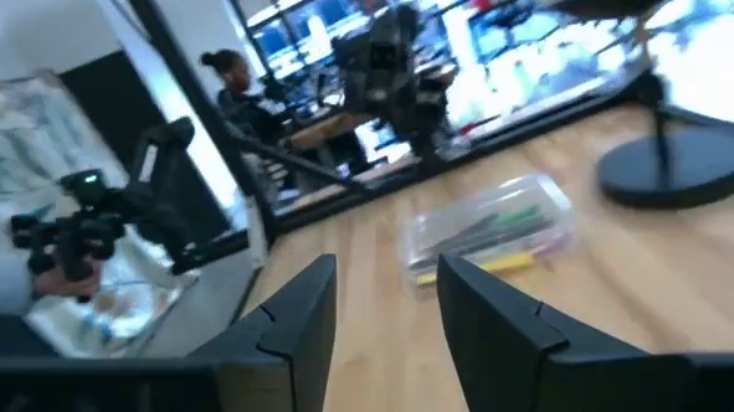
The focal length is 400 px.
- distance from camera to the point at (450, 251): 556 millimeters
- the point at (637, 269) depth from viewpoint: 402 millimeters
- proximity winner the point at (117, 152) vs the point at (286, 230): the point at (286, 230)
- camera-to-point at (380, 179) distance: 844 millimeters
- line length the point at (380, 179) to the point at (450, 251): 323 millimeters
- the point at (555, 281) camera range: 433 millimeters
